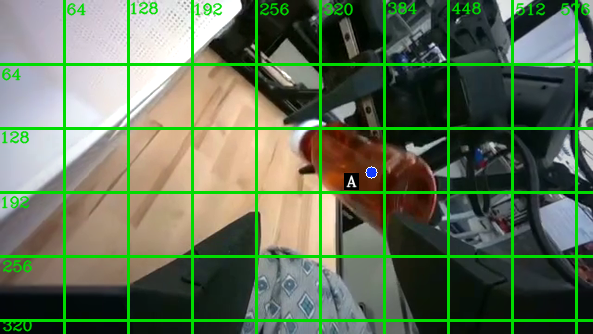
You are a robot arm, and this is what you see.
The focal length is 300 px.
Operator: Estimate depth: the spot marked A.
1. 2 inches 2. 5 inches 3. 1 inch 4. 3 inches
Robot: 2.
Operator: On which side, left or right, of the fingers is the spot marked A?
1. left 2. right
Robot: 2.
